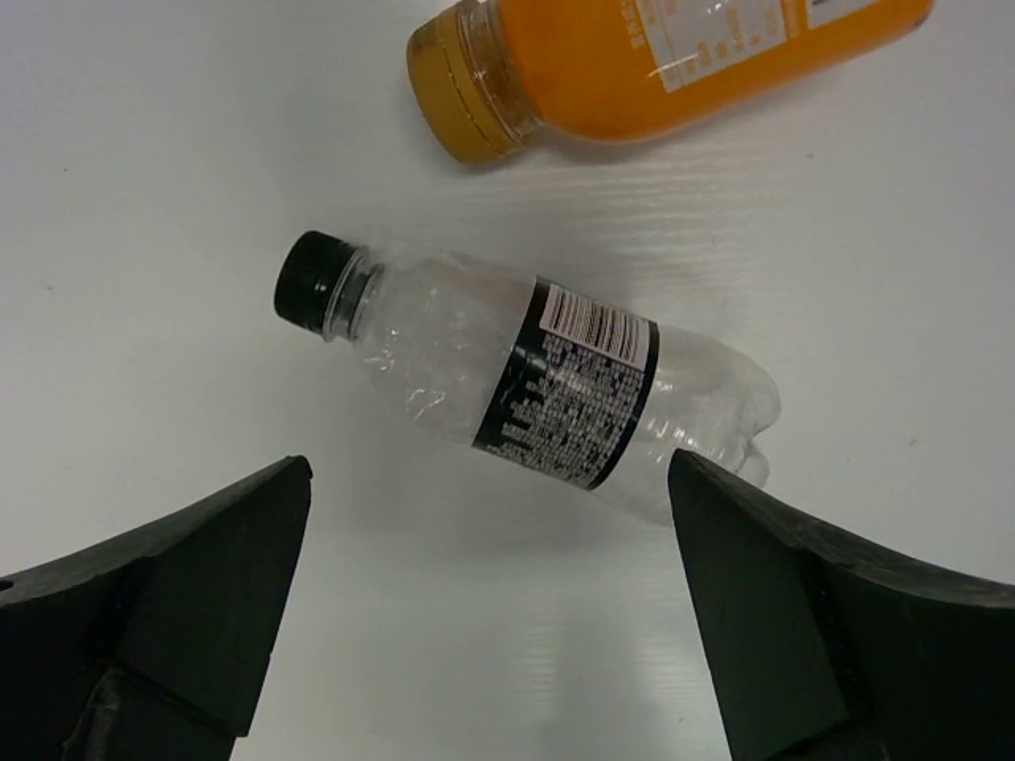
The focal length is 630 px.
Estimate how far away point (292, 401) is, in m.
0.24
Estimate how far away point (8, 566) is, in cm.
27.6
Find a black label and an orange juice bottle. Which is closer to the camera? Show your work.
Black label: at (549, 381), depth: about 18.0 cm
Orange juice bottle: at (665, 57), depth: about 14.4 cm
Comparison: 14.4 < 18.0
Closer to the camera: orange juice bottle
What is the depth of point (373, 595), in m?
0.28
